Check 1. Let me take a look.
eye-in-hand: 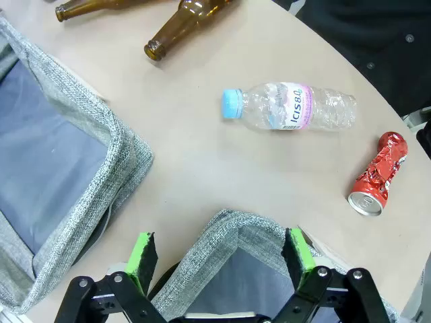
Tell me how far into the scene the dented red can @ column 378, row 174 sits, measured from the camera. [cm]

Roughly 26.9 cm

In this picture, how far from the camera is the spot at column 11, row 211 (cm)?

Roughly 22.0 cm

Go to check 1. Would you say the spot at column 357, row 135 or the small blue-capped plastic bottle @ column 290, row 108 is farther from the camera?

The spot at column 357, row 135

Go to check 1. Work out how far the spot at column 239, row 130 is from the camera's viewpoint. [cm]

Roughly 28.2 cm

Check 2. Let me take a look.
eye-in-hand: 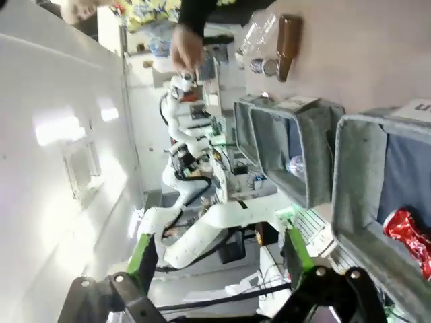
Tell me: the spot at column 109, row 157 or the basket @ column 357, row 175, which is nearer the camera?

The basket @ column 357, row 175

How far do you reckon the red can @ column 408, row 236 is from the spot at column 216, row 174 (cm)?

Roughly 268.9 cm

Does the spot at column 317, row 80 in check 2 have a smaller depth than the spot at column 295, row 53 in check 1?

Nope

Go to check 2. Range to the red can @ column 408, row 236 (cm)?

Roughly 25.2 cm

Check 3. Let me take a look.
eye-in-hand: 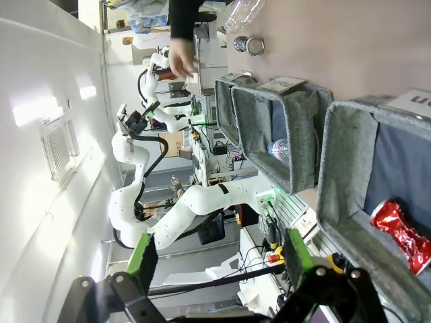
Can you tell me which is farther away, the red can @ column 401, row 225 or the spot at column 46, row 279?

The spot at column 46, row 279

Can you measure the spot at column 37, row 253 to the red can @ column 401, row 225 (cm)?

Roughly 264.4 cm

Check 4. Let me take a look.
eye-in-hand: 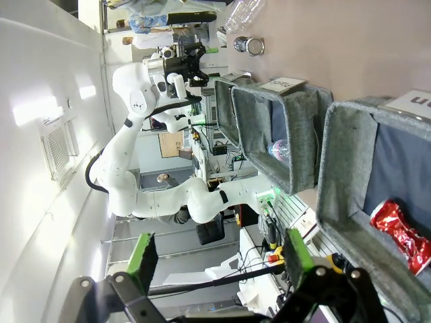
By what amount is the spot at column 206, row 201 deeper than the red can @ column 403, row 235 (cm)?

Roughly 72.4 cm

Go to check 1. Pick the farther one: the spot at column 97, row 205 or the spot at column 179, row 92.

The spot at column 179, row 92

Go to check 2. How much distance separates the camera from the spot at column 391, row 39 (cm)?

Roughly 26.0 cm

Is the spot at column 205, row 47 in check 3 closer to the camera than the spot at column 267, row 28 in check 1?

Nope

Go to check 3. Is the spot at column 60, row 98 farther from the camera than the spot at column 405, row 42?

Yep

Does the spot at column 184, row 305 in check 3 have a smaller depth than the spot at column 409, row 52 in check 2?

Nope

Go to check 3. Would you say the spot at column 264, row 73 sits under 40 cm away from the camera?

Nope

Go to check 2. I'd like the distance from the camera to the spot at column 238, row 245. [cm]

Roughly 278.9 cm

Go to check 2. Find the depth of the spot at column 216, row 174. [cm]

Roughly 292.8 cm

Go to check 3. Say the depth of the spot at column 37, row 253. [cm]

Roughly 181.9 cm

